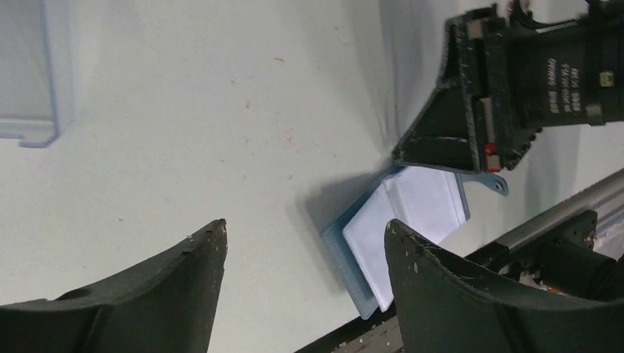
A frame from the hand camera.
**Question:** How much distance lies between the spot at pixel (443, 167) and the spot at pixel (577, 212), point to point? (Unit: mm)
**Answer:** About 330 mm

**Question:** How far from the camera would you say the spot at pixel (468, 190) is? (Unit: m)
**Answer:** About 0.362 m

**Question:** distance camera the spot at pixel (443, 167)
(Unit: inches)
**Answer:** About 10.3 in

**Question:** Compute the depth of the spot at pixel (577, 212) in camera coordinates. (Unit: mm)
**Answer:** About 465 mm

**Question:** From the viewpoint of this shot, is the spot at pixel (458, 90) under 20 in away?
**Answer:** Yes

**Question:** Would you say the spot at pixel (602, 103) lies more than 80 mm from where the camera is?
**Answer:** Yes

